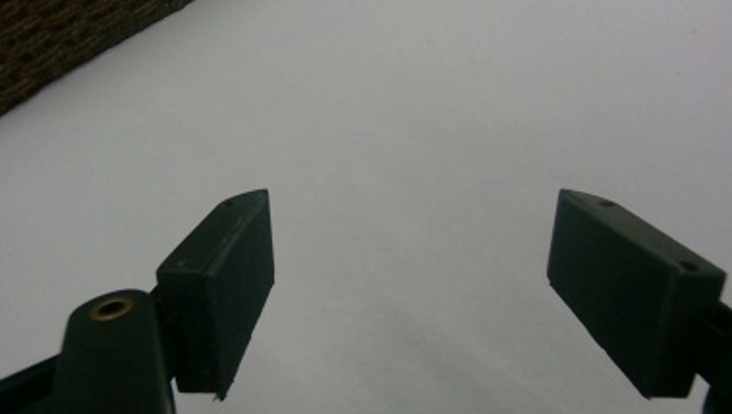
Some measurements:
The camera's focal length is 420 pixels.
How far does the camera sit from the point at [103, 192]? Answer in millimetres. Roughly is fine. -> ~234 mm
Looking at this photo, would you say the point at [211, 204] is nearer to the camera than the point at [644, 376]? (yes/no) -> No
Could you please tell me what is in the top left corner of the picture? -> It is part of a brown, woven object that looks like a basket.
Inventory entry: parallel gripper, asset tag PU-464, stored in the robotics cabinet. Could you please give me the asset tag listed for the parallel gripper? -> PU-464
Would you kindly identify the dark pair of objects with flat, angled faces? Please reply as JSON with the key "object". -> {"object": "gripper jaws"}
depth of the white tabletop seen at [398, 62]
Answer in millimetres. Roughly is fine. -> ~257 mm
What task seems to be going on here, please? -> No clear task is under way yet, as the open gripper is simply held over a bare white surface with nothing between its jaws.
Camera distance of the point at [313, 231]? Answer in millimetres. Roughly is fine. -> ~200 mm
